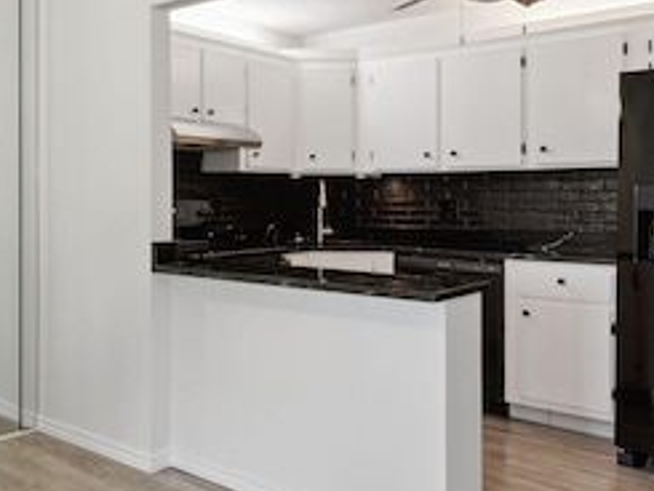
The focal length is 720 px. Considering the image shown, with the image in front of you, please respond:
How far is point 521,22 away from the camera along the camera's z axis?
16.9 ft

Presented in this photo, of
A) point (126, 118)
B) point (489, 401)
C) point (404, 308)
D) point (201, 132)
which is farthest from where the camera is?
point (489, 401)

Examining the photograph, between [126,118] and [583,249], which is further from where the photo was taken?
[583,249]

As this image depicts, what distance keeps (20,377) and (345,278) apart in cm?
200

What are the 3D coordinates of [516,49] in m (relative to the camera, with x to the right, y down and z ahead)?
(1.10, -1.24, 4.87)

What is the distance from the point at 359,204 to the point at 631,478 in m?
2.70

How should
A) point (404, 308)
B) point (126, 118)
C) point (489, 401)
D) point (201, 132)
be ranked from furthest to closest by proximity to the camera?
point (489, 401) → point (201, 132) → point (126, 118) → point (404, 308)

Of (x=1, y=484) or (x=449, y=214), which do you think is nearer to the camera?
(x=1, y=484)

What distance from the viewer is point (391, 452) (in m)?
2.84

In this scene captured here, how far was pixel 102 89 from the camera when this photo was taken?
3.37 m

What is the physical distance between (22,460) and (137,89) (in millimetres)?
1859

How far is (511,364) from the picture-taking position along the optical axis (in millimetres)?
4647

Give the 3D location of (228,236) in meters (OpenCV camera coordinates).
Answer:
(-0.73, -0.07, 5.18)

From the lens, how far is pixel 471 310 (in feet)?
9.69

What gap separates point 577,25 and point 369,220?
6.47 feet

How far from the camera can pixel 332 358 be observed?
2.96 meters

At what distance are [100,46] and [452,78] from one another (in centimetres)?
256

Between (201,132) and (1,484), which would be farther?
(201,132)

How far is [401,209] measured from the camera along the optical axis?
225 inches

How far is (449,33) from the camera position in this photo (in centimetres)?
540

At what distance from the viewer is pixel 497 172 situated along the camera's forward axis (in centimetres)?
525

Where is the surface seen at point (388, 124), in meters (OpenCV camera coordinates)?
(0.38, -0.87, 5.31)

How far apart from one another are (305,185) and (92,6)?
2727 millimetres
